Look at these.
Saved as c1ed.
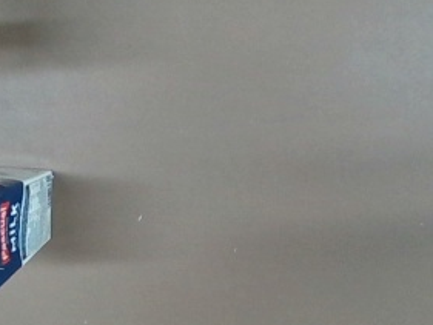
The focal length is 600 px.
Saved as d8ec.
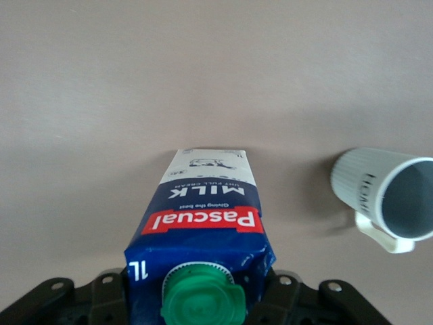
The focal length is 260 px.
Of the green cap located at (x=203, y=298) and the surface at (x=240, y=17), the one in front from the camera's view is the green cap located at (x=203, y=298).
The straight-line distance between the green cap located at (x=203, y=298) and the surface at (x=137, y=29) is 28.8 cm.
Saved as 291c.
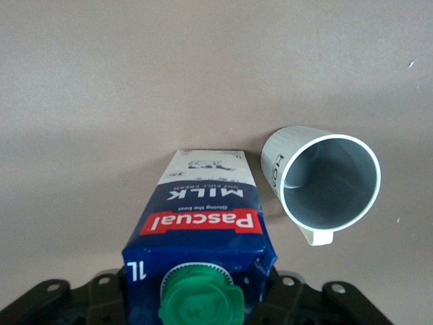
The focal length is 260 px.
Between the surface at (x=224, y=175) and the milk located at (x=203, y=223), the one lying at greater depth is the surface at (x=224, y=175).
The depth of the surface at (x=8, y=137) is 28.5 cm.
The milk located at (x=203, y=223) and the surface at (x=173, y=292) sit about 3.4 cm from each other.
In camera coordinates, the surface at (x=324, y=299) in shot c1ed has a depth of 62.8 cm.
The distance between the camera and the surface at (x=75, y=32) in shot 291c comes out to 26.2 cm.
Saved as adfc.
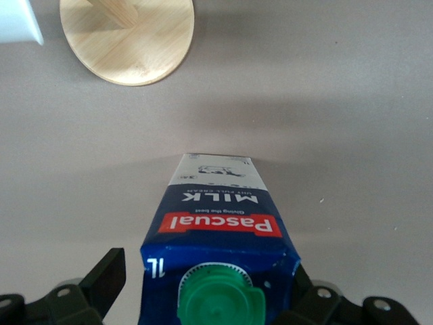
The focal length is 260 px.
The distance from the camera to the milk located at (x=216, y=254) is 11.0 cm.
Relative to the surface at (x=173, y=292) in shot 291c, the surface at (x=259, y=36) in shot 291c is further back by 16.5 cm.
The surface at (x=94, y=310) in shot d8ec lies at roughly 8.7 cm from the camera.
